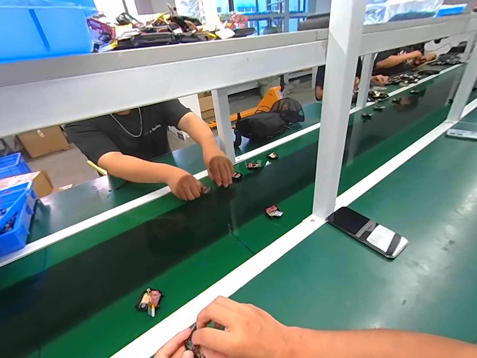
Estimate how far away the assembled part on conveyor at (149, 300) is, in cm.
43.1
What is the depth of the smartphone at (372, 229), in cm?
53.0
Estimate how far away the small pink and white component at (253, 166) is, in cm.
86.6
